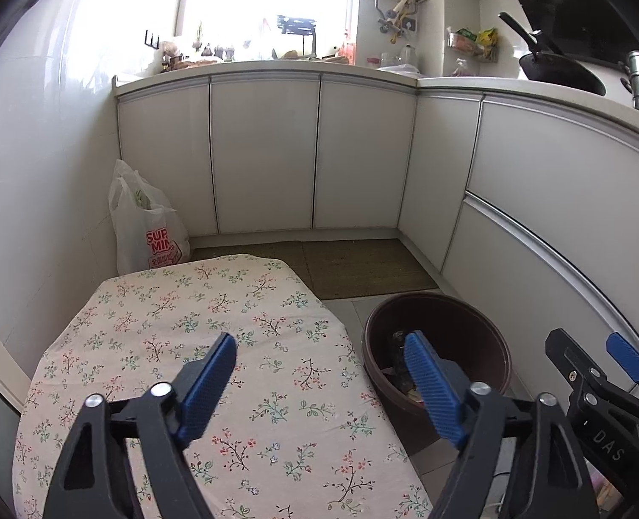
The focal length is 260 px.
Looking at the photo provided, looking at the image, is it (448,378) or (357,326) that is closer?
(448,378)

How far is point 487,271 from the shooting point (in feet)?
2.136

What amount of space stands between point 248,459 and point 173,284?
0.399m

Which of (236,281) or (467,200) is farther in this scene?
(467,200)

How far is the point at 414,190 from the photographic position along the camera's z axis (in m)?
1.029

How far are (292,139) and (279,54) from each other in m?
0.651

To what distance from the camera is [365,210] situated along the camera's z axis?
1140 millimetres

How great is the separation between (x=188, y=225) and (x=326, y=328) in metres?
0.858

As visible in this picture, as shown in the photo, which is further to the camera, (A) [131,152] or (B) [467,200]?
(A) [131,152]

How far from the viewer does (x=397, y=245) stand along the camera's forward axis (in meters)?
1.231

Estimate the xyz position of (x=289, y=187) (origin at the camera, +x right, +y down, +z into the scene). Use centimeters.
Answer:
(-12.2, -29.0, 102.1)

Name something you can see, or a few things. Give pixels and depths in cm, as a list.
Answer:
- green mat (360, 266): 106.6 cm
- floral cloth (262, 377): 33.7 cm
- white shopping bag (146, 230): 77.4 cm

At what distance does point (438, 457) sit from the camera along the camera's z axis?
419 millimetres

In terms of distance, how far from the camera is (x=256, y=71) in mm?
746

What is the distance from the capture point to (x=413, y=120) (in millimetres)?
939

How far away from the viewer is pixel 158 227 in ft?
2.629

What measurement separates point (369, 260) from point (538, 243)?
71.6 cm

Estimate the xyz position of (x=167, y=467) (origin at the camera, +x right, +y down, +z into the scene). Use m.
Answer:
(-0.035, 0.047, 0.037)
